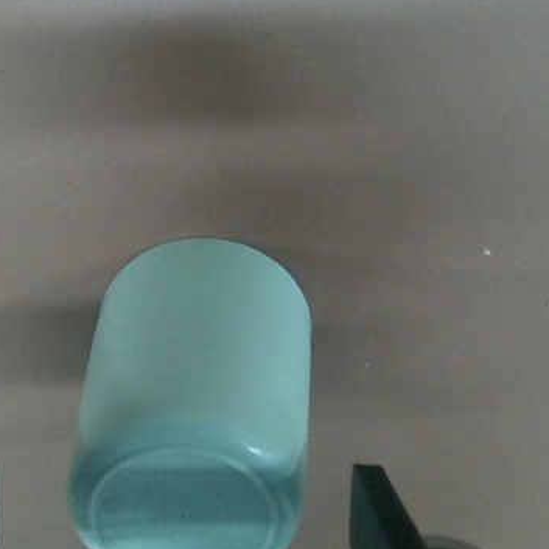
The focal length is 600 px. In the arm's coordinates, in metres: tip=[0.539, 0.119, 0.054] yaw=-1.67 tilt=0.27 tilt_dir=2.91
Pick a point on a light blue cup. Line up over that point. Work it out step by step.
Light blue cup: at (190, 458)
Spot straight below the gripper: (180, 478)
Gap right in the image ≈ 0.005 m
Gap up in the image ≈ 0.029 m
Image right, in the arm's axes = (cos(yaw), sin(yaw)) = (cos(-1.67), sin(-1.67)) = (-0.099, -0.995)
Image up, in the arm's axes = (-sin(yaw), cos(yaw)) = (0.995, -0.099)
Move = gap right × image right + gap up × image up = 0.005 × (-0.099, -0.995) + 0.029 × (0.995, -0.099) = (0.028, -0.008) m
Goal = tip + move = (0.539, 0.119) + (0.028, -0.008) = (0.567, 0.111) m
Length of the move = √(0.028² + (-0.008)²) = 0.029 m
Already lined up (within 0.02 m)? 0.029 ≥ 0.02, so no
